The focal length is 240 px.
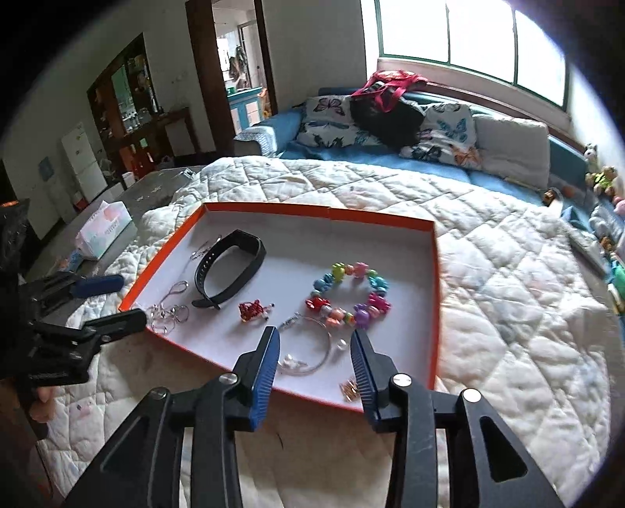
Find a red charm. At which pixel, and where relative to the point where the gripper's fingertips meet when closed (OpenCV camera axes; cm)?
(252, 311), offset (-4.6, -0.6, 4.3)

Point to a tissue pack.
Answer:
(104,229)

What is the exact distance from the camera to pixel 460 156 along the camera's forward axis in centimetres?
93.5

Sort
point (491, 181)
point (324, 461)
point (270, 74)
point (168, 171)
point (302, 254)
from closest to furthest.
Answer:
1. point (324, 461)
2. point (302, 254)
3. point (168, 171)
4. point (491, 181)
5. point (270, 74)

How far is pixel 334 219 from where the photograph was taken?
8.87 inches

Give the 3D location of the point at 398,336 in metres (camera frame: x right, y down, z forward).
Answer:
(0.058, 0.045, 0.153)

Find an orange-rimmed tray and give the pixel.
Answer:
(434, 297)

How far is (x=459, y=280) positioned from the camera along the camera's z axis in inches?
7.06

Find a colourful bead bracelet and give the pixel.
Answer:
(350, 295)

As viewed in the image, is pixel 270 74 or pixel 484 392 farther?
pixel 270 74

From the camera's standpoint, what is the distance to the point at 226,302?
19.0cm

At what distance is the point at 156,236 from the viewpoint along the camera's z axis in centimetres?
26.6

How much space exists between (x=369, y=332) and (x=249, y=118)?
2898 mm

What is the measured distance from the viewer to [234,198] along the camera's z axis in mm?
300

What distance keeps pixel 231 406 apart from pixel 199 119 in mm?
2424

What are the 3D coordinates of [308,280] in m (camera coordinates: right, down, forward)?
(-0.004, 0.009, 0.195)

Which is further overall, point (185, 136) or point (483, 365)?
point (185, 136)

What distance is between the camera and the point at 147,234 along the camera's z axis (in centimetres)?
26.8

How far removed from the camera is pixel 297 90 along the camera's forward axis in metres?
1.339

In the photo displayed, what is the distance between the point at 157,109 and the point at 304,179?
2.584 m

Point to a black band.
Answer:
(229,274)

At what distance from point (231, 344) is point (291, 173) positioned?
0.264 m
